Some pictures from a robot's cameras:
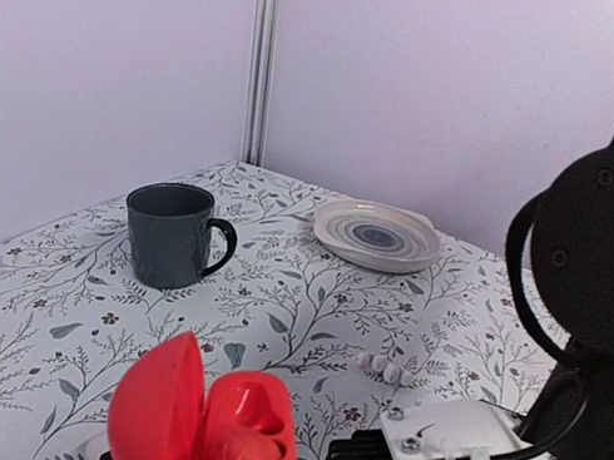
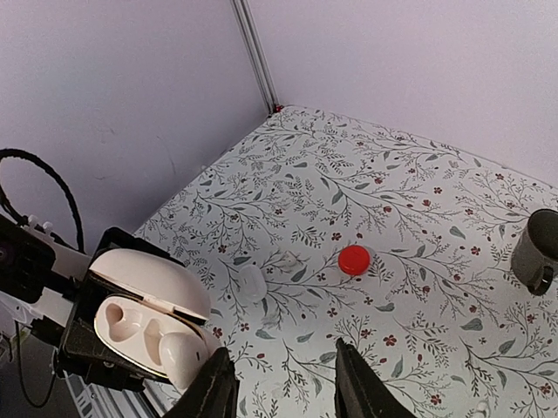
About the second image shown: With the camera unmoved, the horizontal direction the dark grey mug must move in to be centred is left.
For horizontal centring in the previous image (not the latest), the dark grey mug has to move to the right.
